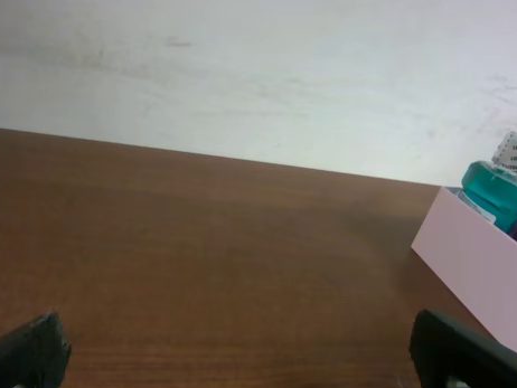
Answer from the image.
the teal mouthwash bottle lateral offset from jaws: right: 267 millimeters
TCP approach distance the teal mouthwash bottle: 275 millimeters
